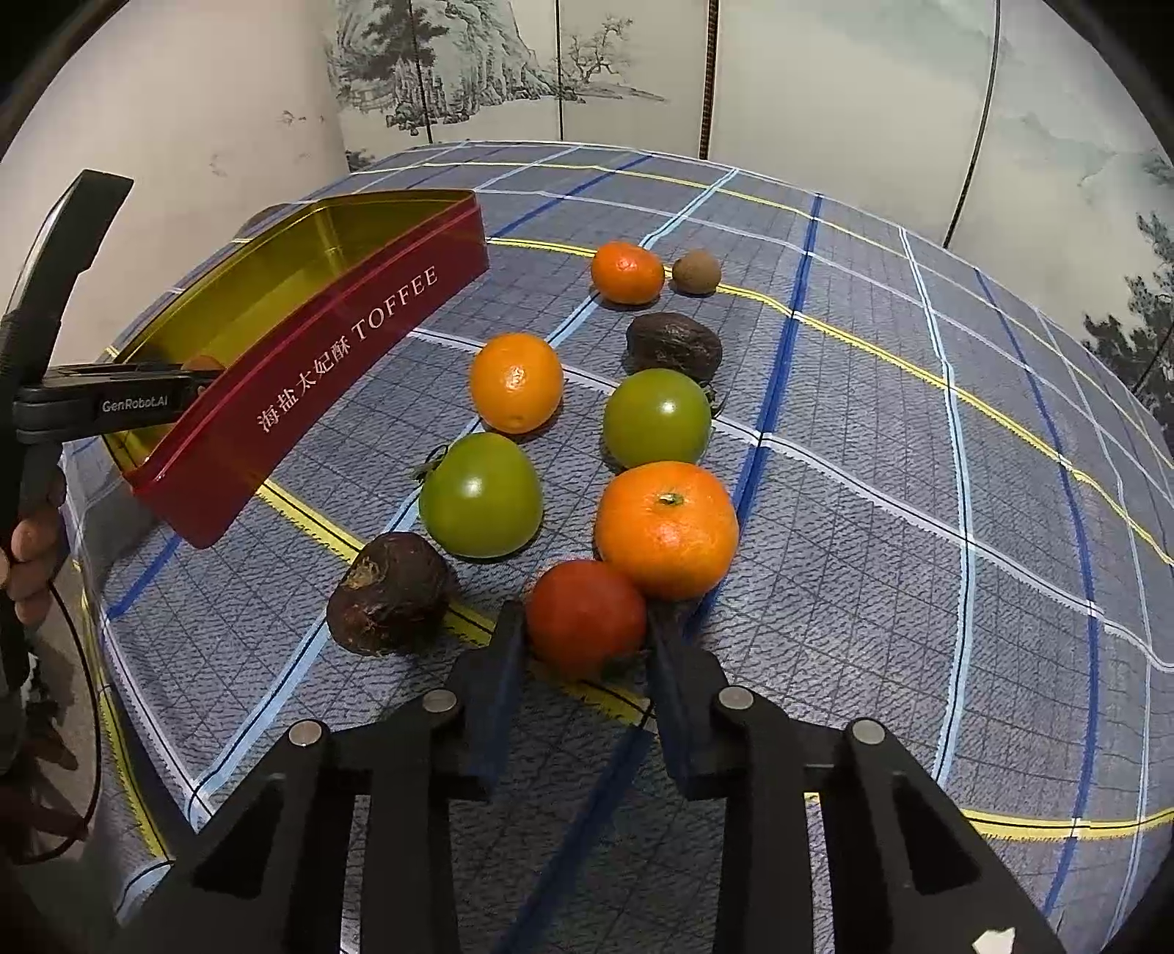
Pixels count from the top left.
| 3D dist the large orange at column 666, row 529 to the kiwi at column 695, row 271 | 17 cm |
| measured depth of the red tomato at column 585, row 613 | 10 cm |
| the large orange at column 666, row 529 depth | 11 cm |
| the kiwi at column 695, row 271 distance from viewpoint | 21 cm |
